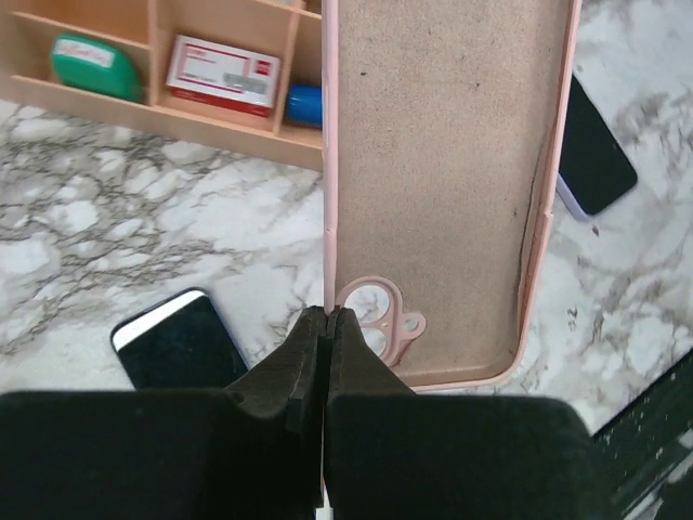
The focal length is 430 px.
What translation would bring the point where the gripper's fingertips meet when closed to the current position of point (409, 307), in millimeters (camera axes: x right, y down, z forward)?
(28, -4, 5)

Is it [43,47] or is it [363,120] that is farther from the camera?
[43,47]

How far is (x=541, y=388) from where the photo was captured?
0.350m

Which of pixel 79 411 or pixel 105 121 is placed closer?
pixel 79 411

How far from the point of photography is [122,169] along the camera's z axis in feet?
0.995

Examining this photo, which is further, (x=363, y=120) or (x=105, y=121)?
(x=105, y=121)

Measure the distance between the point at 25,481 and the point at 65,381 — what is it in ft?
1.004

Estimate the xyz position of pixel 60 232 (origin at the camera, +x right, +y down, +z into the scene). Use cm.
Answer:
(-20.0, -2.3, 29.0)

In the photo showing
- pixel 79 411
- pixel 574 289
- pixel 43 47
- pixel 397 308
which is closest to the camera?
pixel 79 411

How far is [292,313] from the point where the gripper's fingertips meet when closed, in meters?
0.171

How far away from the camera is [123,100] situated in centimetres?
27.2

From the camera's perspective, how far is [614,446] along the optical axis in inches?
14.09

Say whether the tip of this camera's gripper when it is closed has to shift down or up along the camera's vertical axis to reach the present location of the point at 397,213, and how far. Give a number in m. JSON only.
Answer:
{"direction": "up", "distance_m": 0.036}

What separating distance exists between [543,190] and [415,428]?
0.133m

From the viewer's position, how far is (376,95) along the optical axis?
131 millimetres

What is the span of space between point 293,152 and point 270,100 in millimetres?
38

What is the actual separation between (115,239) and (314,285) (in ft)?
0.474

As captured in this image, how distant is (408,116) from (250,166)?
0.213 m

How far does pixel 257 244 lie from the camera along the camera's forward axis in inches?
12.45

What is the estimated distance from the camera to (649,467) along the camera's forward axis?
14.23 inches

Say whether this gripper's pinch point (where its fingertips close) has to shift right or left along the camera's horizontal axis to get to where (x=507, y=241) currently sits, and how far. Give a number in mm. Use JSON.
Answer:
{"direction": "right", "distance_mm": 62}

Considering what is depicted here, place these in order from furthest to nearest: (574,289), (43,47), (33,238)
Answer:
(574,289) → (33,238) → (43,47)

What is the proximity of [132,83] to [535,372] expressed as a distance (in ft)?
1.204

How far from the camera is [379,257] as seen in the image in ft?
0.478

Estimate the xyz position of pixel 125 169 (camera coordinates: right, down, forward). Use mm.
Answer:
(-162, -69, 303)

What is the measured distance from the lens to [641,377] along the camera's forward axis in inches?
14.61

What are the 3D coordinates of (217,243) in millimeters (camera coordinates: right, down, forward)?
(-97, -16, 310)
